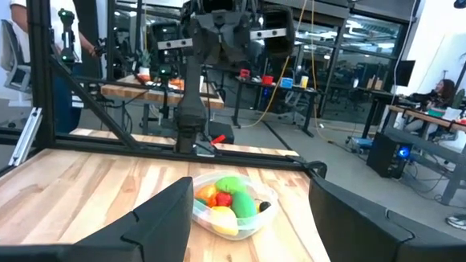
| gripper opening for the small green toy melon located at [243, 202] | 4 centimeters |
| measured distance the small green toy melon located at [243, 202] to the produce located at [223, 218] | 6 centimeters |
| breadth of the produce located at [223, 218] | 4 centimeters |
